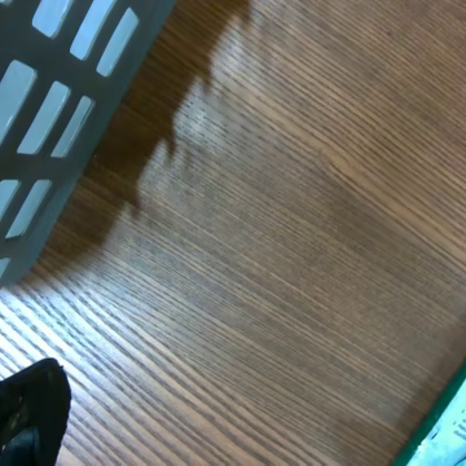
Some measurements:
How much do I need to move up or down, in my own frame, to center the gripper on the grey basket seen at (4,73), in centimetres? Tell me briefly.
Estimate: 6.1 cm up.
How far in front of the end effector tip, along its axis, is the grey basket, in centimetres? Tell me briefly.
Looks like 6.2 cm.
How far should you strafe to line up with the grey basket, in centimetres? Answer in a sentence.
It's 8.5 cm left.
